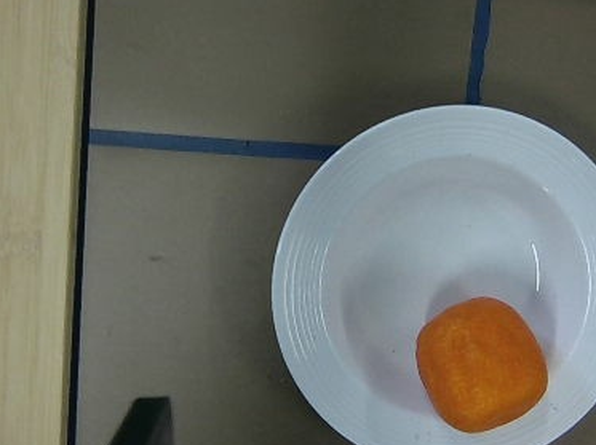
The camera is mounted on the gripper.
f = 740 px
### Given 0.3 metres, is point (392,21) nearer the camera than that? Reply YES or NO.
NO

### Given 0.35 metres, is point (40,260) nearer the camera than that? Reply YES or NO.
NO

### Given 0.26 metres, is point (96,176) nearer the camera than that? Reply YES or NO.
NO

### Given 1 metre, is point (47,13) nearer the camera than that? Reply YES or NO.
YES

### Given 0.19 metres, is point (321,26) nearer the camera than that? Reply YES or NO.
NO

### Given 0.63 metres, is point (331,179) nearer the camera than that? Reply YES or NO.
YES

